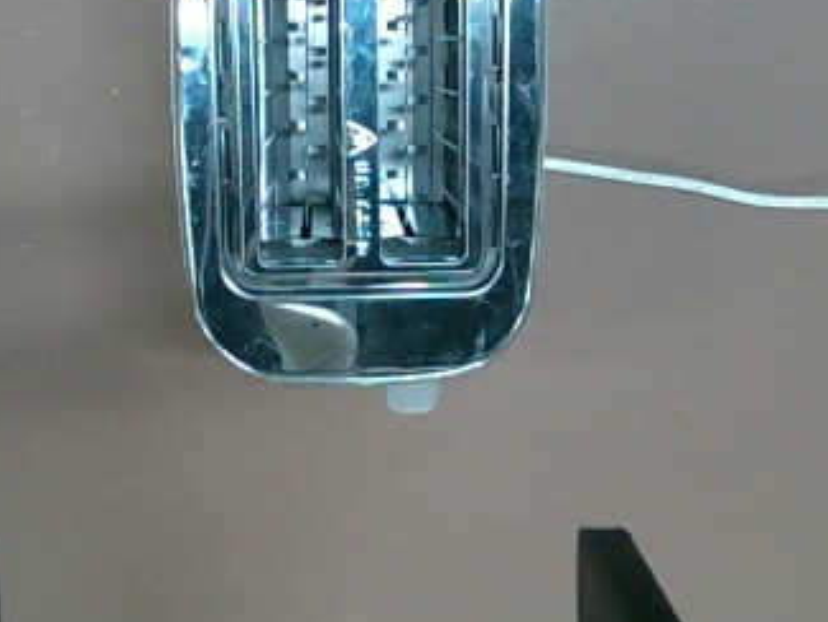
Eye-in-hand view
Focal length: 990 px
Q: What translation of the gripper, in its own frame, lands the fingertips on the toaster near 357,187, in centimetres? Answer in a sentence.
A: I'd say 1.6 cm to the right, 3.1 cm up and 26.0 cm forward.
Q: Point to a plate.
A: This photo doesn't show any plate.
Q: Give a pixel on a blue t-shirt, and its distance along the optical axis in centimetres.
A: I can't tell, because I don't see any blue t-shirt.
